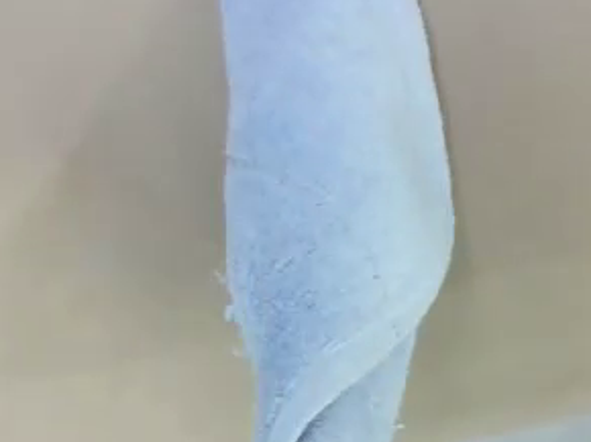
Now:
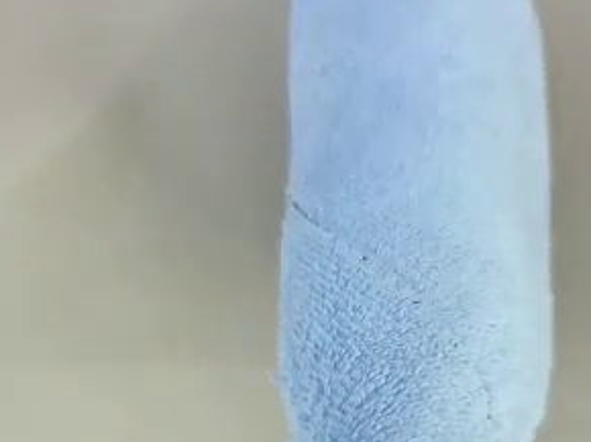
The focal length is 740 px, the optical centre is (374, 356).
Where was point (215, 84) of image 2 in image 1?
[142, 139]
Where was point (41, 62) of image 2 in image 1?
out of view
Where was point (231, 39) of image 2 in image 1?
[151, 99]
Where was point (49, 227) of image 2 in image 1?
[16, 279]
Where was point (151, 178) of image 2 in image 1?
[98, 225]
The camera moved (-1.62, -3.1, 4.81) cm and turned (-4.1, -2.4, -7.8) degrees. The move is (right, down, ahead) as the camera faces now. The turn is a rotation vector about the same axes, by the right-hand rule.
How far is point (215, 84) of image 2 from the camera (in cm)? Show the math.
Same point in image 1: (142, 139)
Lens distortion: too large to triangulate
Estimated depth: about 27.4 cm
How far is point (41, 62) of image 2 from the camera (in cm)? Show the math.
Same point in image 1: out of view, so can't triangulate
Estimated depth: about 27.6 cm
